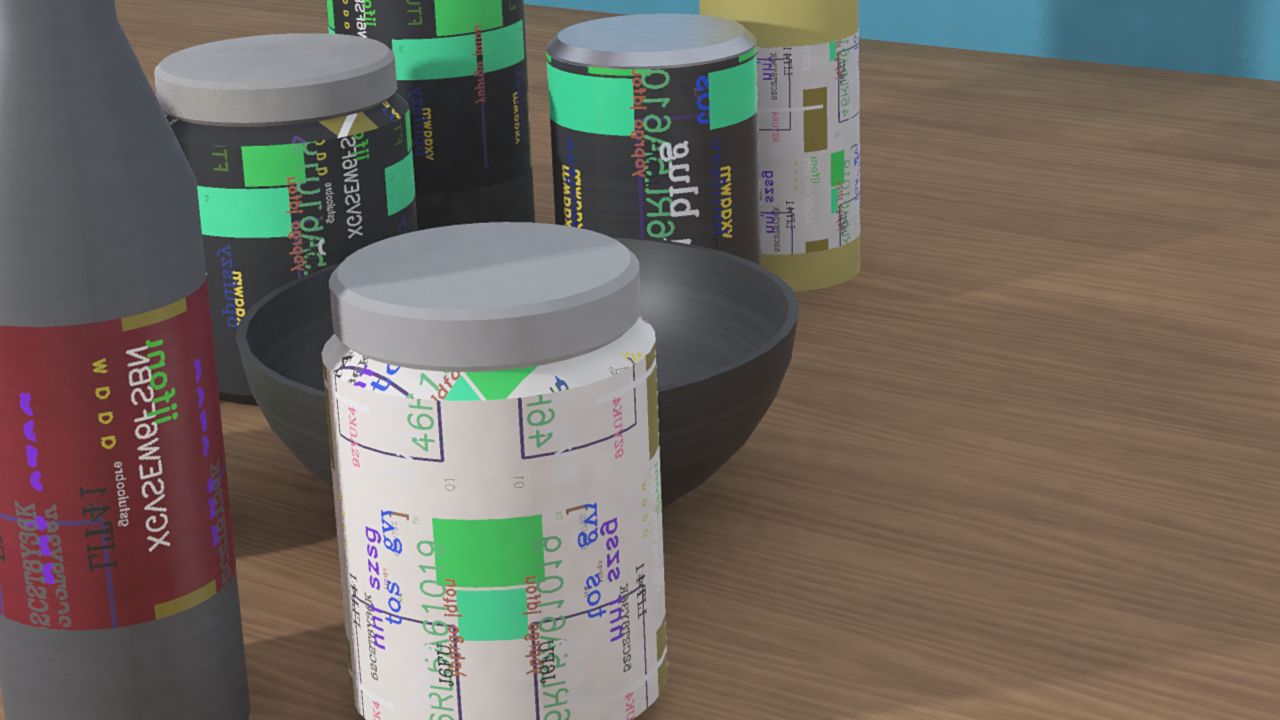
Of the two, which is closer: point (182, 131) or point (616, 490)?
point (616, 490)

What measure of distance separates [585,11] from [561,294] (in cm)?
92.6

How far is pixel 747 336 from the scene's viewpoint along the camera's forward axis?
2.444ft

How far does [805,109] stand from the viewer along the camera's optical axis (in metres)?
0.89

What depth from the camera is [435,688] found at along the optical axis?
1.853 ft

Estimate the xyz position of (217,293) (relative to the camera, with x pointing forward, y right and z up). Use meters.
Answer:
(0.800, -0.141, 0.022)

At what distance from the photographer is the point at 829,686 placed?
0.61 metres

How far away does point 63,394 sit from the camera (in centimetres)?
54.1

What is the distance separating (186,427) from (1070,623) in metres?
0.24

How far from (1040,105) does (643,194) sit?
0.41 metres

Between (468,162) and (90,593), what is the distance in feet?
1.26

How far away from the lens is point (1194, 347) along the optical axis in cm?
83.7

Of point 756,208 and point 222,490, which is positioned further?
point 756,208

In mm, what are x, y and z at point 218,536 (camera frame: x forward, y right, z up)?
(576, -101, -42)

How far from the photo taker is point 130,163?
0.54 m

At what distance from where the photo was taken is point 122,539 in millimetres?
555

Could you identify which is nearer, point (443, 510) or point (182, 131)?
point (443, 510)

